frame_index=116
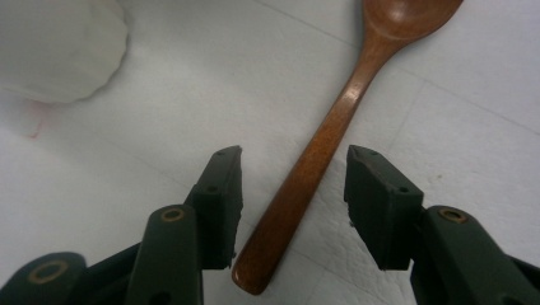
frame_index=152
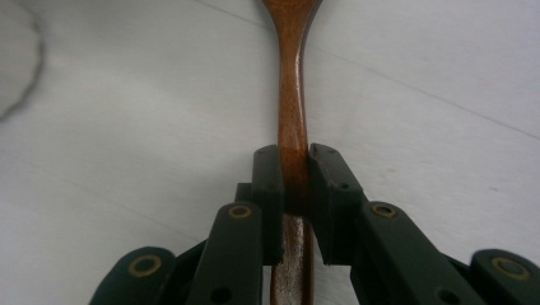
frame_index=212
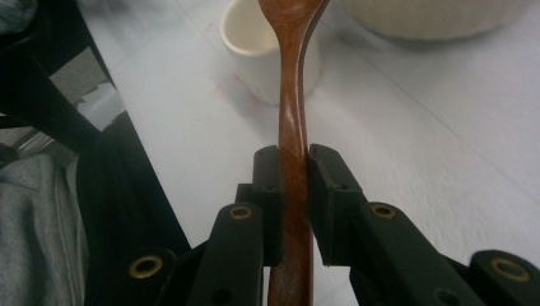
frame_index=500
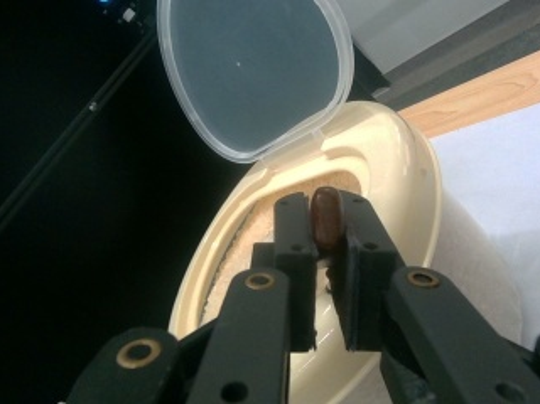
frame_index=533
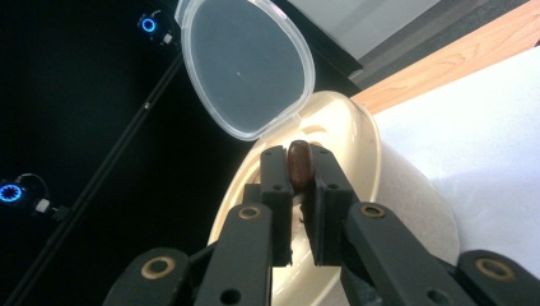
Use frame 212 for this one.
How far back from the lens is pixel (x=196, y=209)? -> Approx. 22.0 cm
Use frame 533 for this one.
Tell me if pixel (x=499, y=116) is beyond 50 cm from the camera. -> No
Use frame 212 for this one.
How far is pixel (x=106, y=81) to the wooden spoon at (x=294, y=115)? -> Approx. 131.1 cm
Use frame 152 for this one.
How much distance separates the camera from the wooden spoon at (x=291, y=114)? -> Approx. 9.1 cm
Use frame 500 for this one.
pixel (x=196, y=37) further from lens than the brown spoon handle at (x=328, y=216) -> Yes
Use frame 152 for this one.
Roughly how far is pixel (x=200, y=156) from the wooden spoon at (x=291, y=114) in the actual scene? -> Approx. 4.5 cm
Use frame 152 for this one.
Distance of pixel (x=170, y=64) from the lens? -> Approx. 11.7 cm
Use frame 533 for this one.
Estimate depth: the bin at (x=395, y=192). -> Approx. 17.9 cm
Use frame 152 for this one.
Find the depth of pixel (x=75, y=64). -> Approx. 11.8 cm
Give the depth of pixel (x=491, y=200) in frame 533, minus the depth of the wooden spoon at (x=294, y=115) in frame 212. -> 12.9 cm
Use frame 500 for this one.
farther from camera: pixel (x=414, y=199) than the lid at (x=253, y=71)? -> No
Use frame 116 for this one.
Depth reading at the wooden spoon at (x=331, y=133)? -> Approx. 11.4 cm
